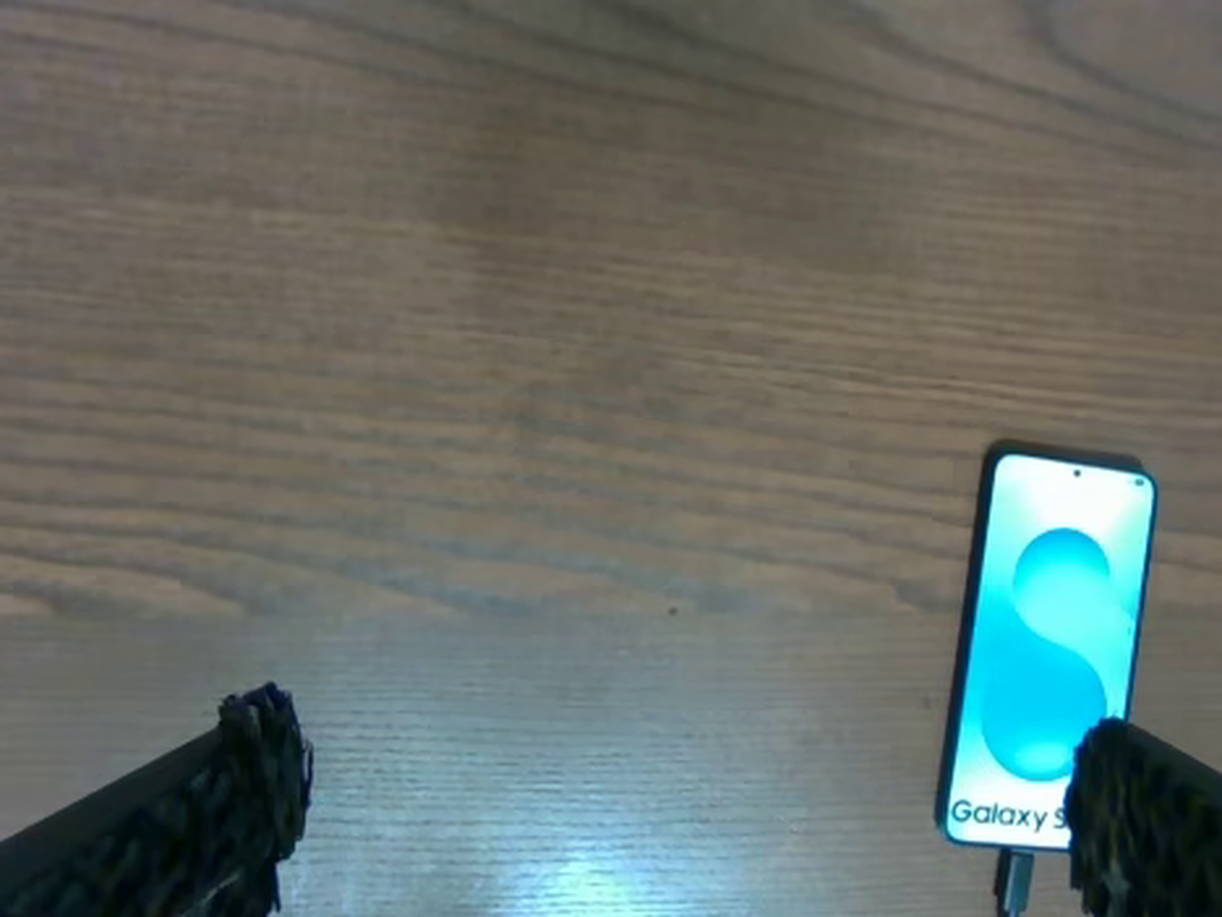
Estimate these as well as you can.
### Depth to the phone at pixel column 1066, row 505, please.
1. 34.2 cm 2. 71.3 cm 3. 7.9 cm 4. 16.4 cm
1.

